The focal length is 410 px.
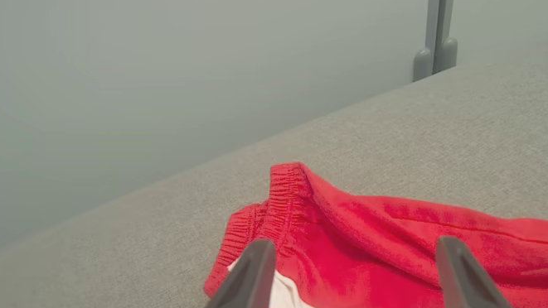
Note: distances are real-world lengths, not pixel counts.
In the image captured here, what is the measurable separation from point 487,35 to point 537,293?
810 millimetres

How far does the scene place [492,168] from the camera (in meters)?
0.30

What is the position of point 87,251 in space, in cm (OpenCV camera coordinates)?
(-14.0, 7.5, 33.4)

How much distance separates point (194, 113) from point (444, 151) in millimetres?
441

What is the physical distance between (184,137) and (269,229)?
18.49 inches

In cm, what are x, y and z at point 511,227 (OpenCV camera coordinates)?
(12.8, 3.8, 19.7)

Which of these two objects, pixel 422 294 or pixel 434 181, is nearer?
pixel 422 294

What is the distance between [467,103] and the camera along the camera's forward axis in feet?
1.28

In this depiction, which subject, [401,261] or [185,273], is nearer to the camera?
[401,261]

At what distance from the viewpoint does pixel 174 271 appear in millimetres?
294

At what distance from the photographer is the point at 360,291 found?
216mm

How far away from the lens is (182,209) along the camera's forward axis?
347 millimetres

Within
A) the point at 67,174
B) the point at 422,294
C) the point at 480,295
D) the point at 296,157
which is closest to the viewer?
the point at 480,295

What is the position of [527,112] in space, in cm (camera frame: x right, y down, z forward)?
(24.2, -4.4, 35.9)

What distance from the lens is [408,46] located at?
76.9 centimetres

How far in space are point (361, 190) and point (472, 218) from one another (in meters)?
0.11

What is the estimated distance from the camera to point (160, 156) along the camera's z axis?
697 millimetres

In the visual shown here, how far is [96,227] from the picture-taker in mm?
354

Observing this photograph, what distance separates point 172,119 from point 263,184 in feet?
1.18

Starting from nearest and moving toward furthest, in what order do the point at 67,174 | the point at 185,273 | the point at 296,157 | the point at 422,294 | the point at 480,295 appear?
the point at 480,295, the point at 422,294, the point at 185,273, the point at 296,157, the point at 67,174

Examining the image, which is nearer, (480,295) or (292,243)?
(480,295)

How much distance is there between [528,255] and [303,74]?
571mm

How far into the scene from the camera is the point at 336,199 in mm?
249
